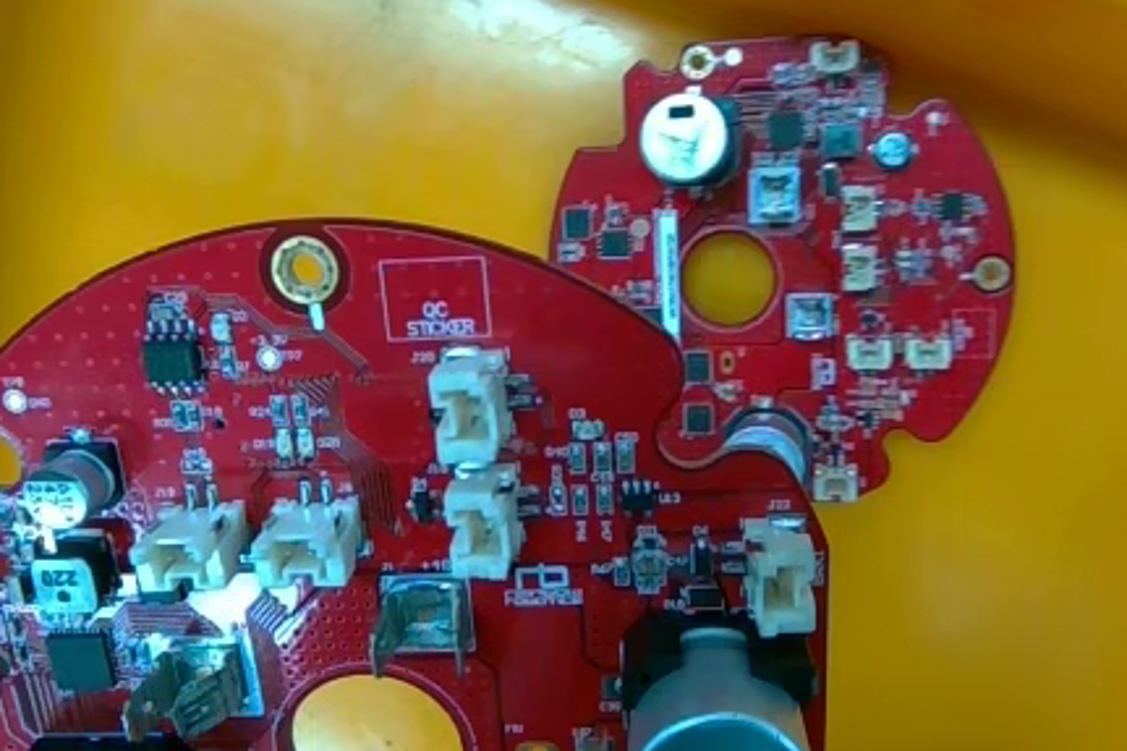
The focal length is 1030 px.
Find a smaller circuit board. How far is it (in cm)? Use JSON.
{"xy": [798, 262], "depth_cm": 20.1}
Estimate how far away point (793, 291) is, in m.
0.20
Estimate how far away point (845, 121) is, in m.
0.20
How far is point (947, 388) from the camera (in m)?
0.20
